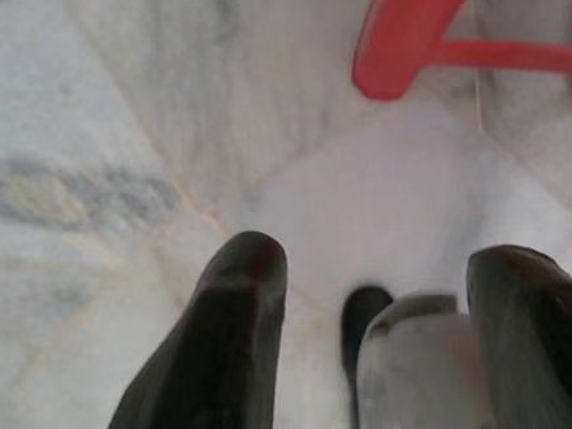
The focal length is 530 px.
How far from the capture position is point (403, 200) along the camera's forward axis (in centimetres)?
62.7

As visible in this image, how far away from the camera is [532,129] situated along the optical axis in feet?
2.06

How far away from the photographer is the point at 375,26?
521 millimetres

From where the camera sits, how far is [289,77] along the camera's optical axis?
64.7 centimetres

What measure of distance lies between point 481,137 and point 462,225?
11.1cm

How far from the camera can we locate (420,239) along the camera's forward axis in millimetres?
622

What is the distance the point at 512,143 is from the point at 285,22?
31.4 cm

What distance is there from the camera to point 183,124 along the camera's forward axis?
65.0 cm

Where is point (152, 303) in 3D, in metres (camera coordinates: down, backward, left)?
(0.105, -0.635, 0.155)

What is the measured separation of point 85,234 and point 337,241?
296 mm

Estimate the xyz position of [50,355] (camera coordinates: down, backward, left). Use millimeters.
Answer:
(165, -638, 273)

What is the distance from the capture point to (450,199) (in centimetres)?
62.5

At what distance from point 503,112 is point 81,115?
1.669 feet

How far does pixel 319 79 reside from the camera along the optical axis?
0.64 m

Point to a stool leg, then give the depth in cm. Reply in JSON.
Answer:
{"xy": [420, 5], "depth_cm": 43.3}
